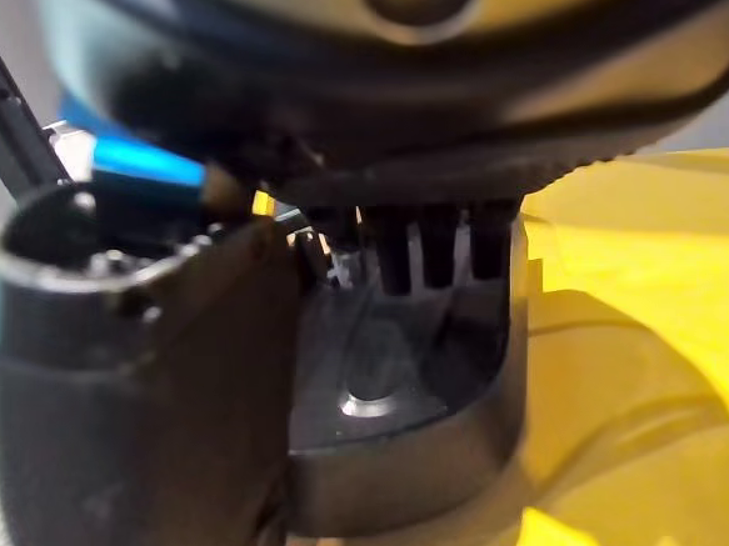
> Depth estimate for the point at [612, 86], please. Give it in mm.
Approx. 48 millimeters.
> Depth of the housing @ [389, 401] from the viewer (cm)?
Approx. 11.8 centimeters.
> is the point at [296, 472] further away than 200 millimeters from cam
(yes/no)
No.
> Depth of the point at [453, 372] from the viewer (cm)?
Approx. 12.1 centimeters.
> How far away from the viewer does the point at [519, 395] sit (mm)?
Approx. 109 millimeters.
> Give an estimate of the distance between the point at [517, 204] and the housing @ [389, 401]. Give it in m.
Approx. 0.071 meters.
